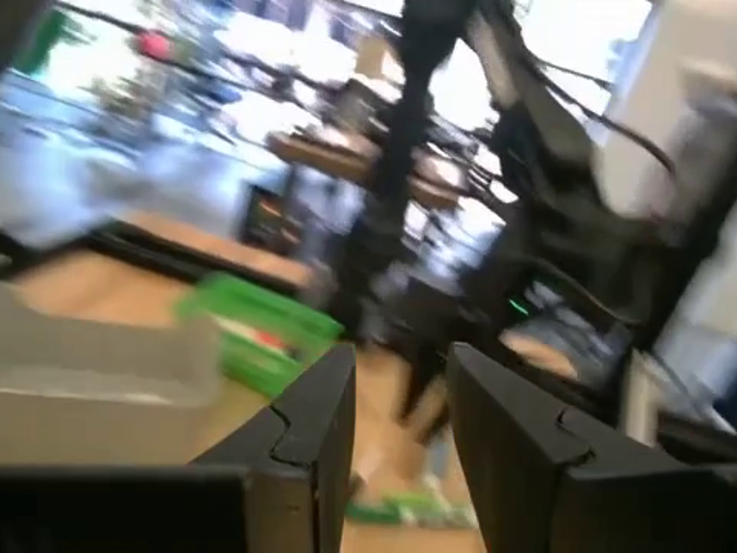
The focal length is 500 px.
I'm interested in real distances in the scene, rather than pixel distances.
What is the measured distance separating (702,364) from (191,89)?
438.9cm

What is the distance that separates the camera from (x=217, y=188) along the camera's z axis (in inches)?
153.18

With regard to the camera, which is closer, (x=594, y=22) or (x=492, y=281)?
(x=492, y=281)

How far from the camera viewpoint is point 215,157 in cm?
427.9

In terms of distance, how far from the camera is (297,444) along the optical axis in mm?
63

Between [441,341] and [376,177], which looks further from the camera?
[376,177]

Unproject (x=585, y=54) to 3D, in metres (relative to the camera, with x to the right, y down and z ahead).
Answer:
(1.373, -1.405, 3.164)

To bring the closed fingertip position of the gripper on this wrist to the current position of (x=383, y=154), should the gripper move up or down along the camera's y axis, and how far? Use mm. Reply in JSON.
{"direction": "up", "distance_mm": 164}

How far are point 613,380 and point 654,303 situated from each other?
11.2 cm

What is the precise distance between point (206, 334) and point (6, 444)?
0.558ft

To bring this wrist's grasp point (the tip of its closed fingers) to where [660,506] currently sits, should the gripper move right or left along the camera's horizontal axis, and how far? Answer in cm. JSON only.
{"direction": "right", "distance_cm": 1.8}

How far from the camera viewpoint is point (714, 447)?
644 millimetres

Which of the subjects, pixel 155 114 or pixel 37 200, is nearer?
pixel 37 200

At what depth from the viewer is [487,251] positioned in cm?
38.5

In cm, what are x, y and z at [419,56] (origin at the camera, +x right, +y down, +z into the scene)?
(5.5, -23.6, 53.5)

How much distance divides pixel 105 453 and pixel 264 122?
4.079 metres

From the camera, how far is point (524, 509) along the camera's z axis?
70 millimetres

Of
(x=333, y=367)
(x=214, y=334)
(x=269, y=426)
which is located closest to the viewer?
(x=269, y=426)

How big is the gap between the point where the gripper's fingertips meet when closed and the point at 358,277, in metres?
0.526

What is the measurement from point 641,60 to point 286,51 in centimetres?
251.0

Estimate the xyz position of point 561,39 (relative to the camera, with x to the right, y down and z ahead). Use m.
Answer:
(1.233, -1.521, 3.204)

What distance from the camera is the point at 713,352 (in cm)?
336.9

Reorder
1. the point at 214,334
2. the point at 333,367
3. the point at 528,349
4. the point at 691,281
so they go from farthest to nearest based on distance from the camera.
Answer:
the point at 528,349 > the point at 691,281 > the point at 214,334 > the point at 333,367

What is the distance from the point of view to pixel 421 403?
1.355 feet

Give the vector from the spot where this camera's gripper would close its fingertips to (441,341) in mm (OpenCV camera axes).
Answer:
(50, 32, 288)

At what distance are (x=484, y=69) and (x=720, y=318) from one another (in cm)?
338.8

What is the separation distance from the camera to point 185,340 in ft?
1.533
